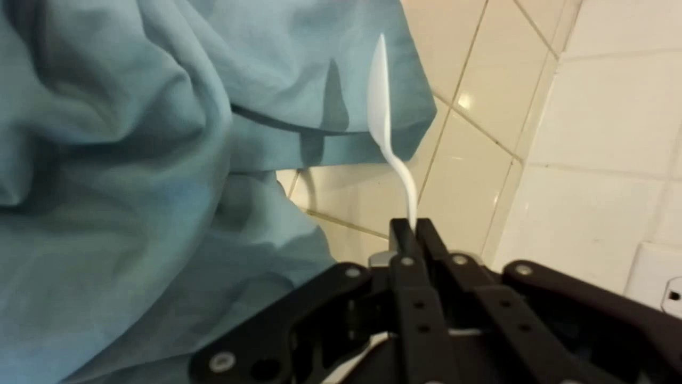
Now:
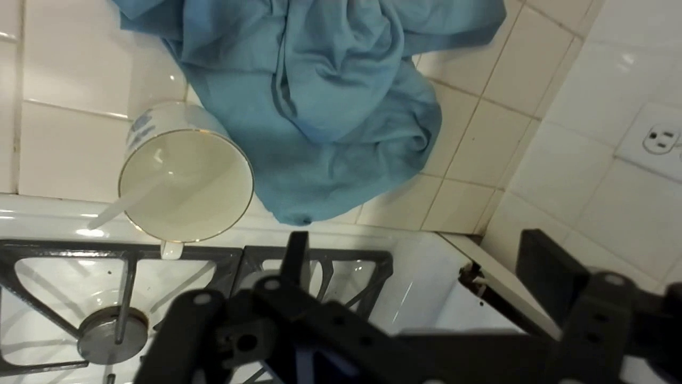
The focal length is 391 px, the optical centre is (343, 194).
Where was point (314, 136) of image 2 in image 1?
out of view
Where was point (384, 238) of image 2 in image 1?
out of view
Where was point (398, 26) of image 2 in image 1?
[211, 87]
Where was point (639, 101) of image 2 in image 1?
[631, 244]
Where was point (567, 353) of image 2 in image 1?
on the gripper
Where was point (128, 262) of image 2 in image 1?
out of view
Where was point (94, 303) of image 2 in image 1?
out of view
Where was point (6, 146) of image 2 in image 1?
out of view
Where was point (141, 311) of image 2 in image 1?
out of view
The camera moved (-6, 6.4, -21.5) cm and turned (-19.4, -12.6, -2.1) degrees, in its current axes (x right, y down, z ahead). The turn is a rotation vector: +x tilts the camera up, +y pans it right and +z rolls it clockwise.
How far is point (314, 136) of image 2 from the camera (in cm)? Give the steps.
Match in image 1: out of view, so can't triangulate
Depth ≈ 36.6 cm
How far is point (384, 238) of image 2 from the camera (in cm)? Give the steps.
Match in image 1: out of view, so can't triangulate
Depth ≈ 54.8 cm
